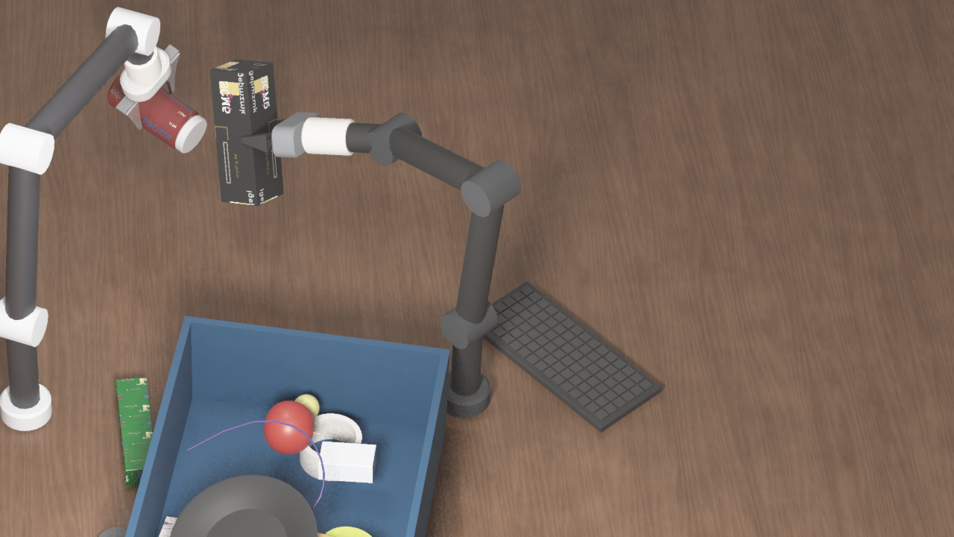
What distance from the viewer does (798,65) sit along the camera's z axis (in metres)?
5.982

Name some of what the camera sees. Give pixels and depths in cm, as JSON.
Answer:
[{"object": "block", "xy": [347, 462], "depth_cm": 518.6}, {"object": "box", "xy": [134, 426], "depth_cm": 528.8}]

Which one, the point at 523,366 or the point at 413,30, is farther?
the point at 413,30

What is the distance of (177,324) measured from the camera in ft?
18.022

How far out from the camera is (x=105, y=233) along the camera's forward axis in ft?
18.458

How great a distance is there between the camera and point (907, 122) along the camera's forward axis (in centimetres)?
589.2

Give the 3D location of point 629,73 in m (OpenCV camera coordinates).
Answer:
(0.257, -0.328, 5.949)

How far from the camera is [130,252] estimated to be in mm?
5599

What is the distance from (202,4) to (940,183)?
1.288 metres

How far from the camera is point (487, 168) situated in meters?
5.053

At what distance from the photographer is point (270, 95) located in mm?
5441

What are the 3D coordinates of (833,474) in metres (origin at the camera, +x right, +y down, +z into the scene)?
(0.538, 0.311, 5.331)

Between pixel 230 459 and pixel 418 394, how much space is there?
0.298m

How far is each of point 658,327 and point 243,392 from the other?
2.195ft

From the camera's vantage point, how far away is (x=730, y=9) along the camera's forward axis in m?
6.076

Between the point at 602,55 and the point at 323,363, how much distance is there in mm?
962

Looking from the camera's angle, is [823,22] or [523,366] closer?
[523,366]

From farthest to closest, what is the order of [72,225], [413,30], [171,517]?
1. [413,30]
2. [72,225]
3. [171,517]
